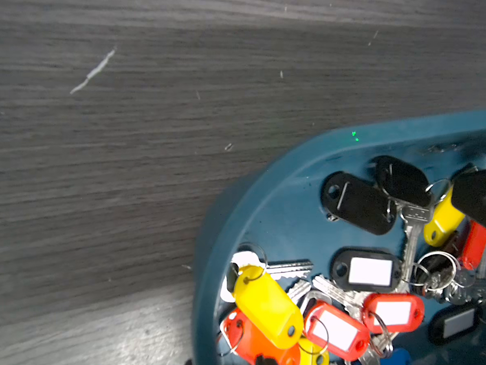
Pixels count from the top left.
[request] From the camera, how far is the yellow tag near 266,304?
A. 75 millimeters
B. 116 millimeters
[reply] B
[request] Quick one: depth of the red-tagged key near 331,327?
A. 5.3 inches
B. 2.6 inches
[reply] A
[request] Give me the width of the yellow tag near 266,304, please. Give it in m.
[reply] 0.019 meters
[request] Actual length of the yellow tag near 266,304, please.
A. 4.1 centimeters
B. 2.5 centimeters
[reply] A
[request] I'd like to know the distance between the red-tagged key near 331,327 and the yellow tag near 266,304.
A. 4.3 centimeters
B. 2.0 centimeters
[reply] A
